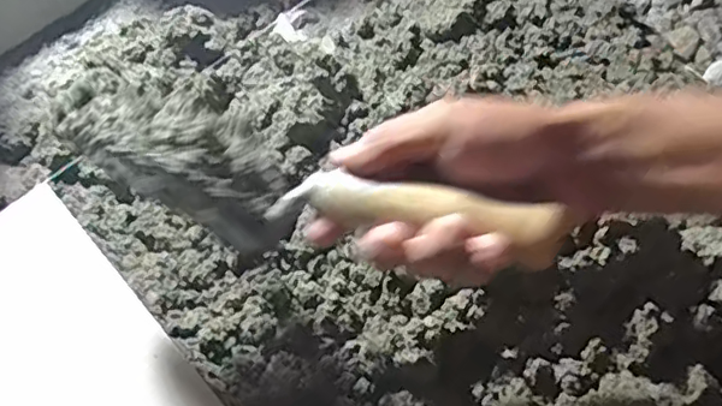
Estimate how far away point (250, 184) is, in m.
0.328
